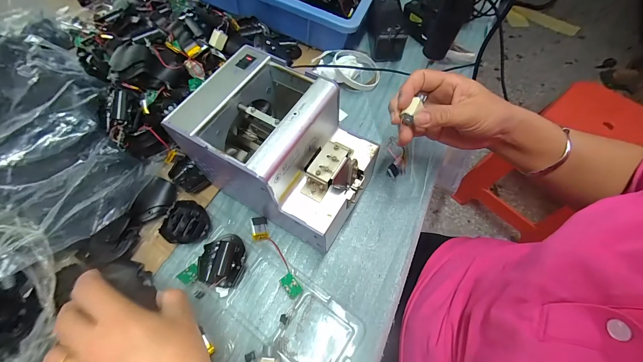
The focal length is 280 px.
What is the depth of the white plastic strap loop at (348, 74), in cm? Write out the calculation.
Opposite edges: (313, 58), (377, 84)
Real size ≈ 11.6 cm
Size in pixels = √((377 − 313)² + (84 − 58)²) = 69 px
Distance from the camera = focal length × real size ÷ size in pixels = 280 × 11.6 ÷ 69 = 47.1 cm
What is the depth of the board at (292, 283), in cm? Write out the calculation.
Opposite edges: (283, 276), (298, 295)
Real size ≈ 2.8 cm
Size in pixels = √((298 − 283)² + (295 − 276)²) = 24 px
Distance from the camera = focal length × real size ÷ size in pixels = 280 × 2.8 ÷ 24 = 32.7 cm
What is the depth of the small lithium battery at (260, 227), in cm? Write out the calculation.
Opposite edges: (260, 216), (260, 239)
Real size ≈ 2.9 cm
Size in pixels = 239 − 216 = 23 px
Distance from the camera = focal length × real size ÷ size in pixels = 280 × 2.9 ÷ 23 = 35.3 cm
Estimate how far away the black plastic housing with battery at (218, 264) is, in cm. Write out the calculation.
Opposite edges: (228, 234), (228, 288)
Real size ≈ 6.5 cm
Size in pixels = 288 − 234 = 54 px
Distance from the camera = focal length × real size ÷ size in pixels = 280 × 6.5 ÷ 54 = 33.7 cm
